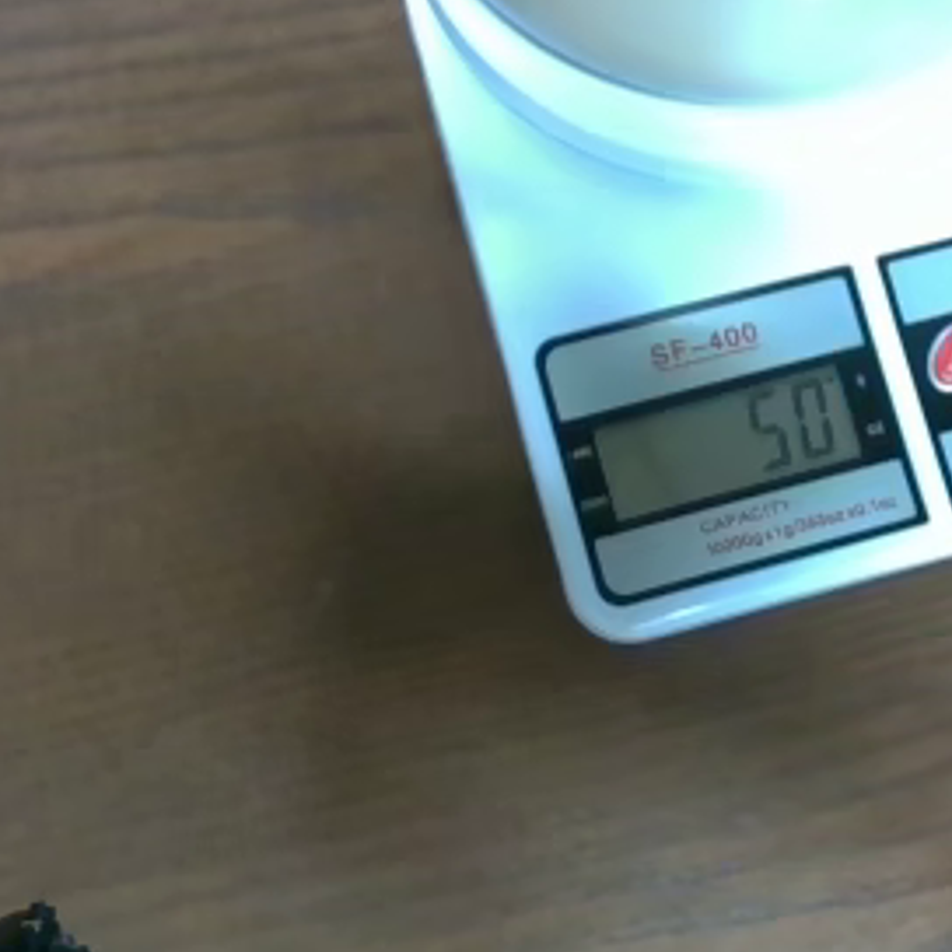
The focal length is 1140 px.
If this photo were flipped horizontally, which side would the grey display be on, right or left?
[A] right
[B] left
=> B
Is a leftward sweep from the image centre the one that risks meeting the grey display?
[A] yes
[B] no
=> B
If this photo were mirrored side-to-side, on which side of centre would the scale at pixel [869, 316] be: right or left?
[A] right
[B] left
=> B
